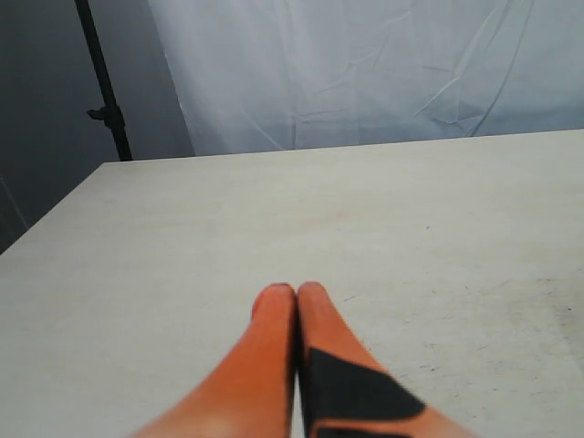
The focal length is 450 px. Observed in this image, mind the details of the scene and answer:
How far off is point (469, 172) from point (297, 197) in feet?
0.721

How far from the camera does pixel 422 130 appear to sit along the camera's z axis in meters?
0.727

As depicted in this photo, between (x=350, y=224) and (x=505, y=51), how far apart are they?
0.375m

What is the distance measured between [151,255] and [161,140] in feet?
1.156

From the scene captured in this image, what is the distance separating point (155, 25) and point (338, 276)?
0.498m

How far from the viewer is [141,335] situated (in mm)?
385

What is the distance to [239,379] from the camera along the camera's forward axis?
0.242 feet

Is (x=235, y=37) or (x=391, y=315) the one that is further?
(x=235, y=37)

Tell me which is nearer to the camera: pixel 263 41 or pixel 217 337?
pixel 217 337

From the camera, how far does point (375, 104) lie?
712 millimetres

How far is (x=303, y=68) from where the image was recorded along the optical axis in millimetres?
695

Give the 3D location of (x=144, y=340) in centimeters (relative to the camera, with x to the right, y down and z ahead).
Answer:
(-12.3, 11.9, 38.0)

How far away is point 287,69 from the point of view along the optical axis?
699 millimetres

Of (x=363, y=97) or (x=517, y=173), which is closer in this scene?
(x=517, y=173)

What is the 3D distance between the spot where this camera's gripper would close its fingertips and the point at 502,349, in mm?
271

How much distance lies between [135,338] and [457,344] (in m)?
0.261

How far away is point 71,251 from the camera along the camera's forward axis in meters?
0.515

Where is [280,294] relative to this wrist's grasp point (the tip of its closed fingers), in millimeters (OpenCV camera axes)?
(-4, -9, -12)

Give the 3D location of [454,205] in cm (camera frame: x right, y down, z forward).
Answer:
(18.4, 0.8, 50.7)

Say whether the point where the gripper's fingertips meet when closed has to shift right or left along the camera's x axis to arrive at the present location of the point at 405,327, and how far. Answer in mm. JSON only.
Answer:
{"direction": "right", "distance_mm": 90}

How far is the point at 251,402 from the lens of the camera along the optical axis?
6.6 cm

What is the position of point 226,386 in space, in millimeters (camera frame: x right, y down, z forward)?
(-10, 30, 71)

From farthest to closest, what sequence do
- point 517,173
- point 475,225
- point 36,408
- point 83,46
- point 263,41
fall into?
point 83,46 → point 263,41 → point 517,173 → point 475,225 → point 36,408

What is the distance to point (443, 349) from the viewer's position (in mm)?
336

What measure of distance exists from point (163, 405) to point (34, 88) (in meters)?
0.756

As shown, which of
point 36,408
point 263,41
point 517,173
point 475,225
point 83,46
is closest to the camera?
point 36,408

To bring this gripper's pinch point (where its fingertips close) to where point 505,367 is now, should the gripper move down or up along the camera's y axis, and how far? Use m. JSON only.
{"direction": "down", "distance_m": 0.086}
